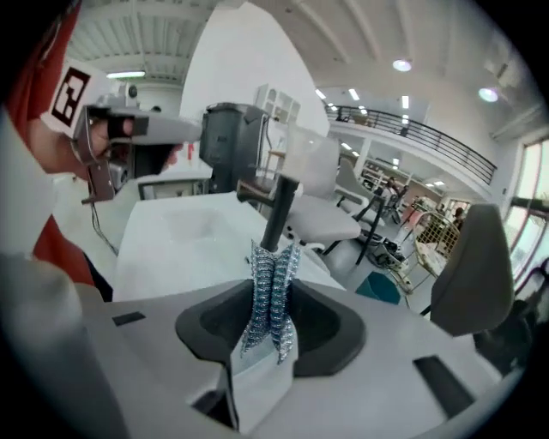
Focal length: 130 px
distance from the surface at (266, 201) to the surface at (371, 141) is roughly 5.31 m
Straight-line distance, the surface at (211, 223) to the surface at (178, 192): 0.55 m.
The camera sees the surface at (388, 183) at a depth of 2.70 m.
Measured from the camera, the surface at (294, 218) is 0.61 m away.
In the depth comparison of the surface at (178, 192) and the surface at (371, 141), the closer one is the surface at (178, 192).
The range from the camera to the surface at (364, 171) is 4.25 m.
The surface at (294, 218) and the surface at (388, 183) are 3.66 m apart.
The camera is separated from the surface at (211, 223) by 0.43 m.
